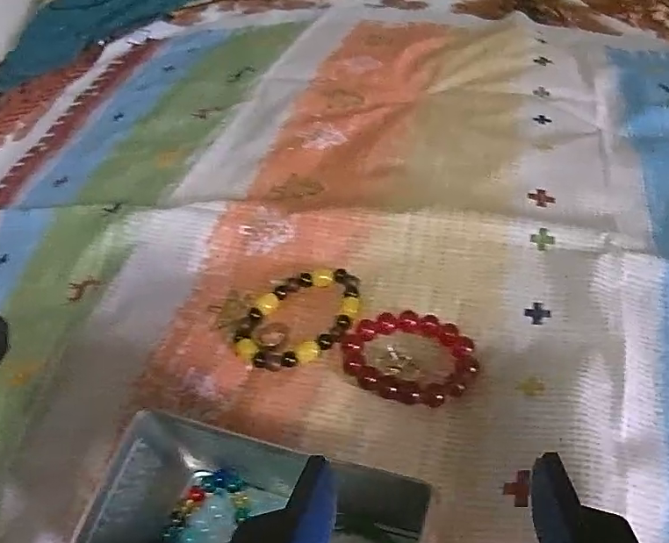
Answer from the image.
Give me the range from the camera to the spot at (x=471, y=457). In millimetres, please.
253 mm
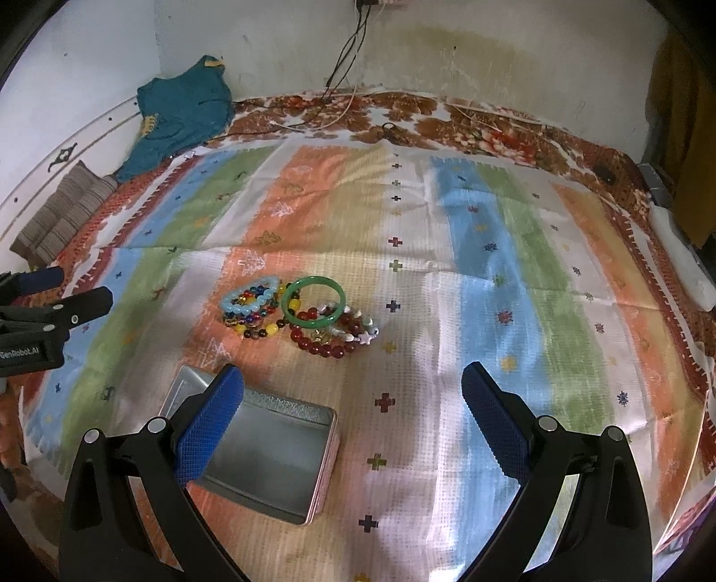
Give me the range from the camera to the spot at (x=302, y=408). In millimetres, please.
190 mm
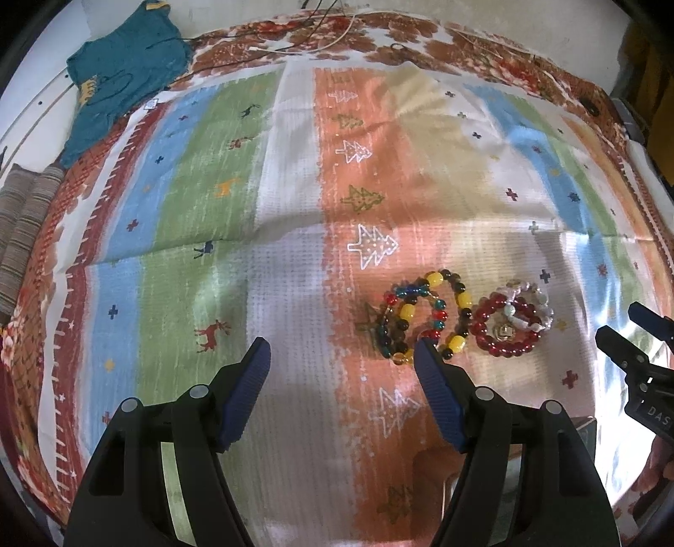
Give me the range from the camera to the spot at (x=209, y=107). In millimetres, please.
319 mm
